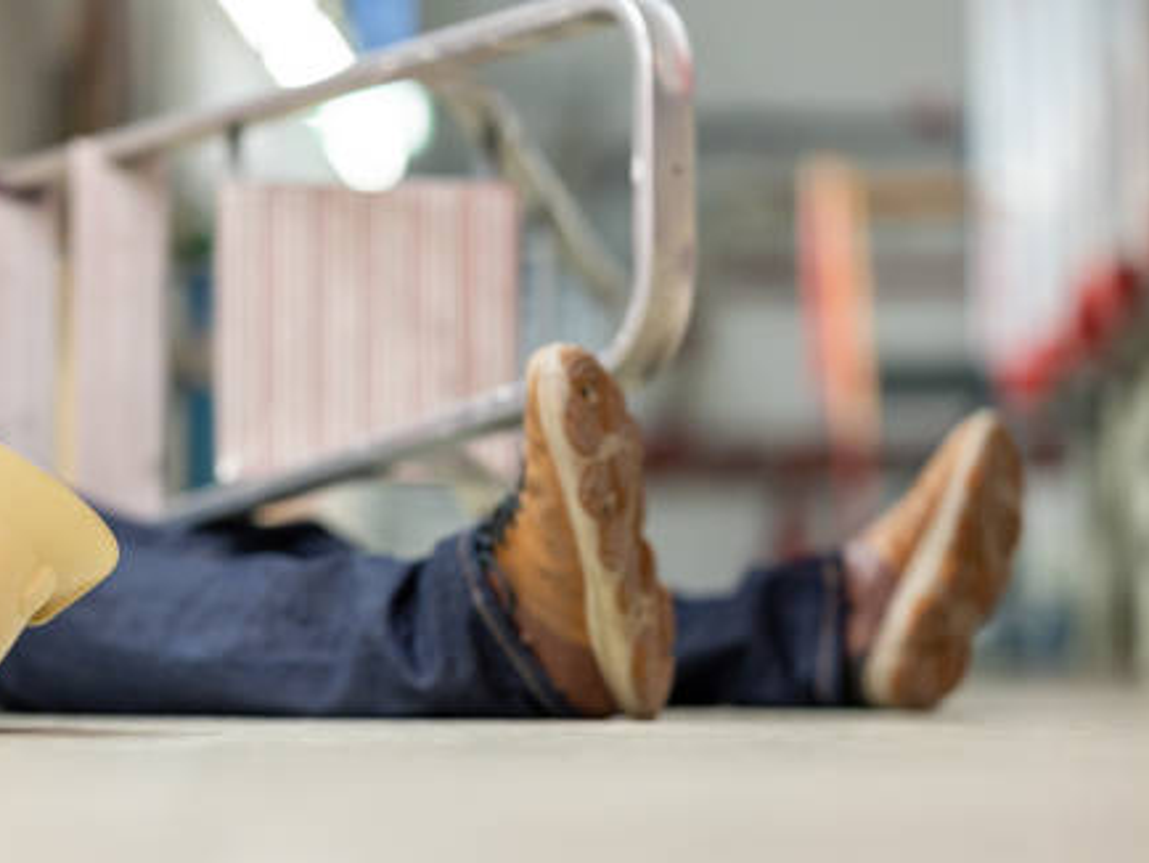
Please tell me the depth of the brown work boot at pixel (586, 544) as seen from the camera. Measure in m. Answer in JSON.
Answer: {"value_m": 1.98}
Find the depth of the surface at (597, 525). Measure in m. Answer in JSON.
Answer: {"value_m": 1.97}
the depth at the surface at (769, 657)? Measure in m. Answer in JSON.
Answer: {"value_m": 2.33}
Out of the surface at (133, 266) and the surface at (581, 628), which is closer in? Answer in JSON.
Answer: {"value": "surface at (581, 628)"}
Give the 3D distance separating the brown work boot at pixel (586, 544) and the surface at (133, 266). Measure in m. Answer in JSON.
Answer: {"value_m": 0.77}
